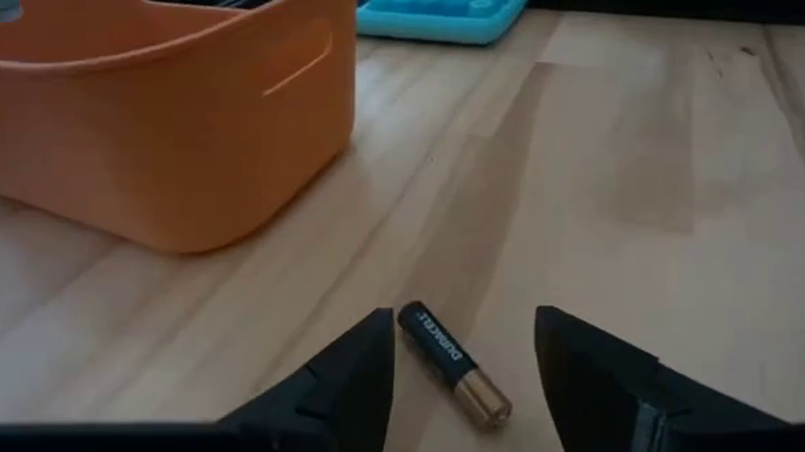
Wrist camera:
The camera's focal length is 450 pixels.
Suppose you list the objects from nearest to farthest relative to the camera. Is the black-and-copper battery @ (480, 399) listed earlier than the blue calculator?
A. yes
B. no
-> A
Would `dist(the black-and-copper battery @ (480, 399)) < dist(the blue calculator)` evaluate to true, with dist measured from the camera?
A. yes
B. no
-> A
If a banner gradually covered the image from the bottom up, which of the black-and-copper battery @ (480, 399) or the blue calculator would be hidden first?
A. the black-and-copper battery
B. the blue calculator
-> A
